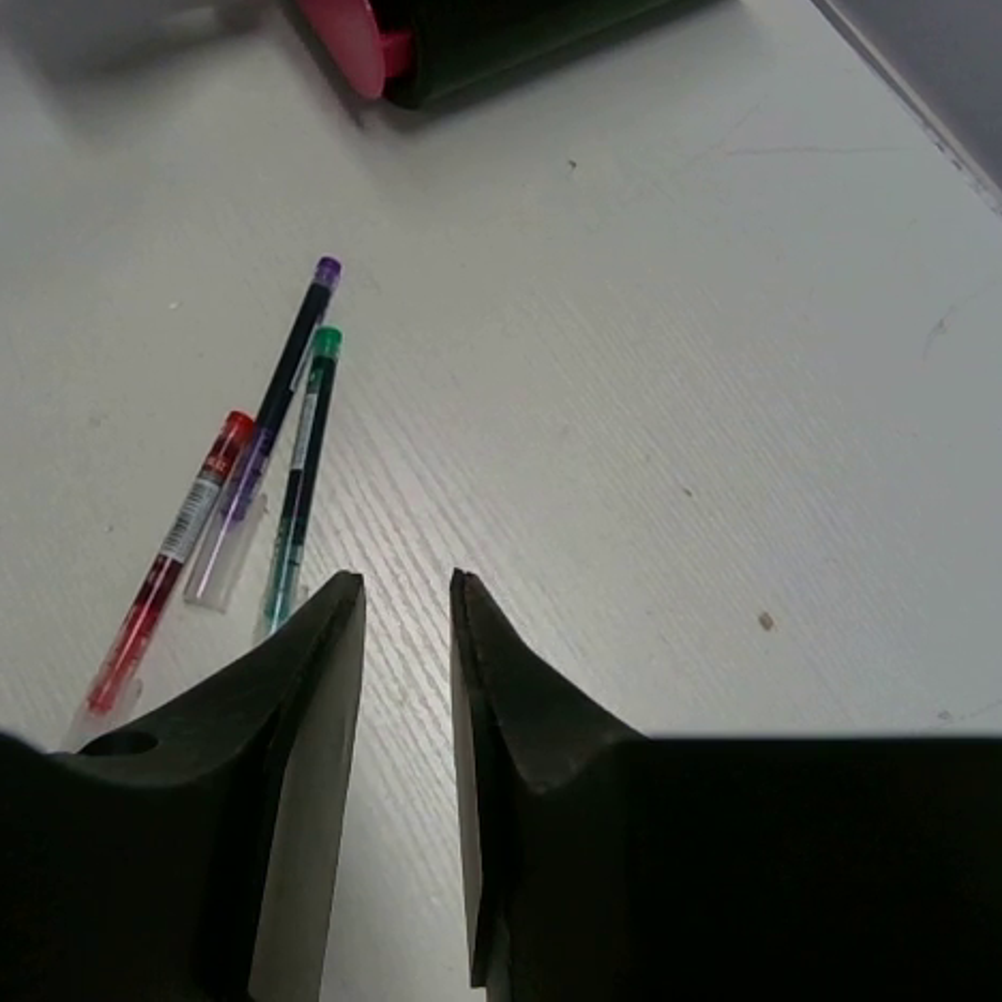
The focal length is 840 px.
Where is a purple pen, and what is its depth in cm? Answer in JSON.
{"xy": [223, 547], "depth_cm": 29.1}
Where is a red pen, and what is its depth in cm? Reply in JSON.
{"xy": [114, 690], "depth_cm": 27.1}
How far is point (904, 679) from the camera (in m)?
0.308
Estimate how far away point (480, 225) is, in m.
0.348
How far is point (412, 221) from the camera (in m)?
0.345
